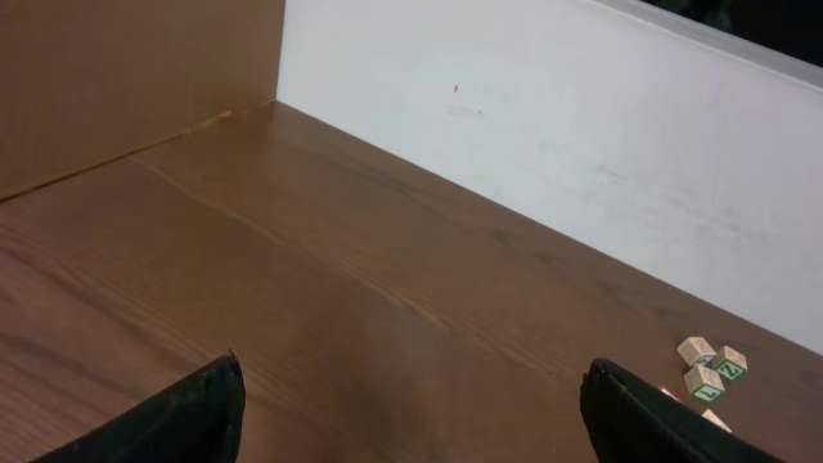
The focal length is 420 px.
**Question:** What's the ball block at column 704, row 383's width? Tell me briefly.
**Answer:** 40 millimetres, roughly.

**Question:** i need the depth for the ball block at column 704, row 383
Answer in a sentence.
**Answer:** Its depth is about 531 millimetres.

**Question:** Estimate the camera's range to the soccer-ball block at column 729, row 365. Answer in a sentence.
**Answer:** I'd say 569 millimetres.

